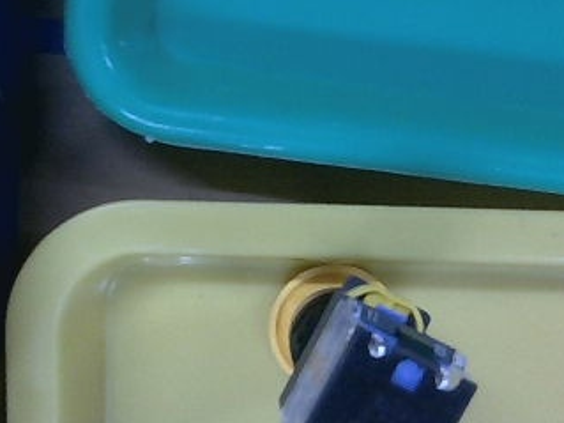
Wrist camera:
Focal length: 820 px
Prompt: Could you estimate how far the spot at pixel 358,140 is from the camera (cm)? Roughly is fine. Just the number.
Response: 22

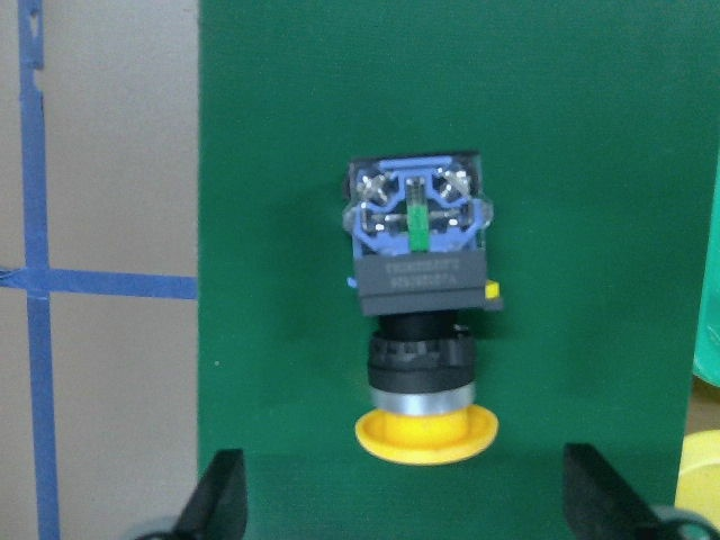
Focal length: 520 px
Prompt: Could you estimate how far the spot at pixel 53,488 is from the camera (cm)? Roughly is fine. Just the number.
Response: 24

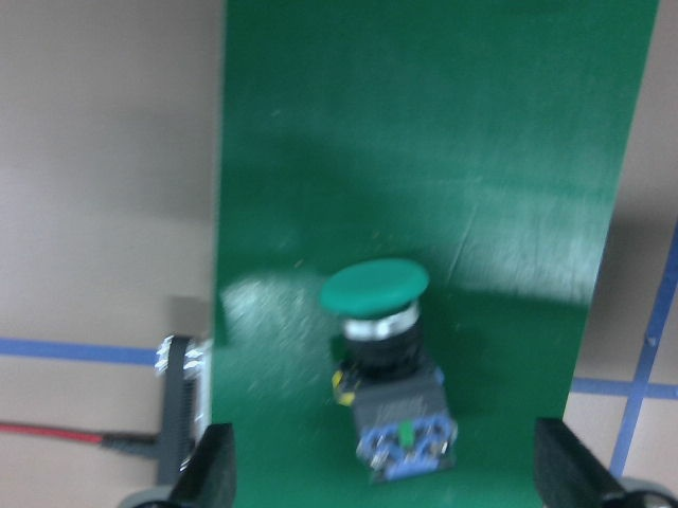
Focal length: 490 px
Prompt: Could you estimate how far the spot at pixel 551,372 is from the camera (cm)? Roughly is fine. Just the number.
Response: 20

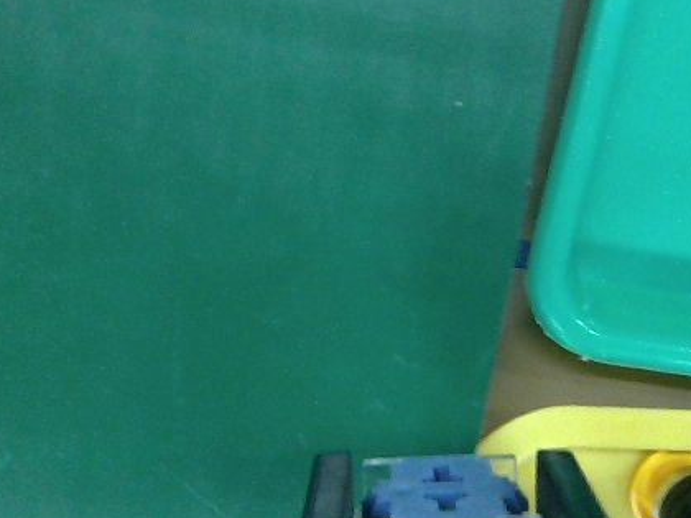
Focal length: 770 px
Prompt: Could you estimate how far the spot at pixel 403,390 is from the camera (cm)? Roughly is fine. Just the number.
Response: 19

